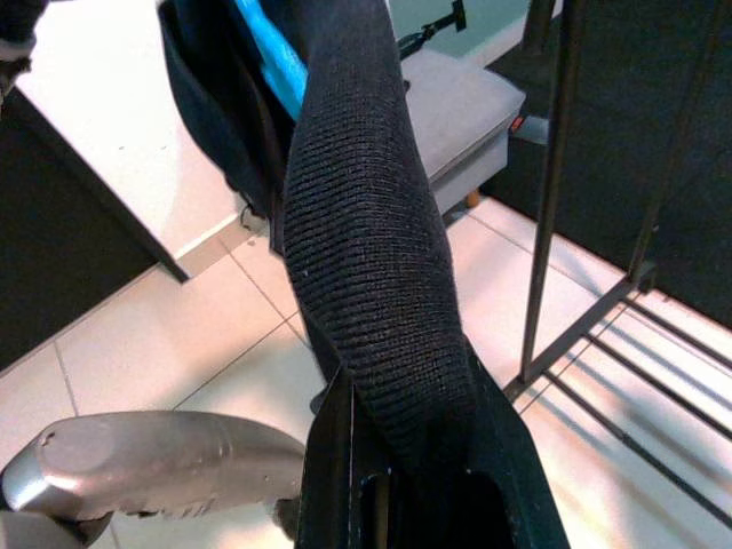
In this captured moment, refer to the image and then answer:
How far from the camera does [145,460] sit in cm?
36.3

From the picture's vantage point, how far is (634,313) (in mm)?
938

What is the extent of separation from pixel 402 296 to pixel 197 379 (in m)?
1.151

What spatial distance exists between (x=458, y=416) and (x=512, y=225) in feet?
3.869

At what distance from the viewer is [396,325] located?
6.4 centimetres

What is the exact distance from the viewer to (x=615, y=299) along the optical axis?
0.889 metres

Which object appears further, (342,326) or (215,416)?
(215,416)

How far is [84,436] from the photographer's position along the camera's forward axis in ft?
1.126

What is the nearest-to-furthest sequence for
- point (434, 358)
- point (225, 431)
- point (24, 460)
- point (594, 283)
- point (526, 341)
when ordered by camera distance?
point (434, 358), point (24, 460), point (225, 431), point (526, 341), point (594, 283)

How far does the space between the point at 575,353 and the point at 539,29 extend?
0.718 metres

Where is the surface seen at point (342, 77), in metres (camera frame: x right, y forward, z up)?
(-0.004, 0.088, 0.036)

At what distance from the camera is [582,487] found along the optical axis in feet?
2.565

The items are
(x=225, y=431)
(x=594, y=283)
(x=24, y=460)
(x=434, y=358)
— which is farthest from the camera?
(x=594, y=283)

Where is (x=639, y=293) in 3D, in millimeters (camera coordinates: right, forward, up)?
(574, 963, -55)

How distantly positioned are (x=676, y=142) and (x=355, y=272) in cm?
73.0

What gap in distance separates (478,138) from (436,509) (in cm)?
93.6

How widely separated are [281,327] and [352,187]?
1135mm

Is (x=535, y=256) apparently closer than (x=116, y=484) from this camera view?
No

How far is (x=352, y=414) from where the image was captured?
0.218 ft

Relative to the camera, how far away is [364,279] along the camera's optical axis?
0.064 meters

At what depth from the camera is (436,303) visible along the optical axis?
67 mm

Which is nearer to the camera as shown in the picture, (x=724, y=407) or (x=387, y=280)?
(x=387, y=280)

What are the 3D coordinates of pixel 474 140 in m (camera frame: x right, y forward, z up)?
(0.217, 0.923, 0.253)
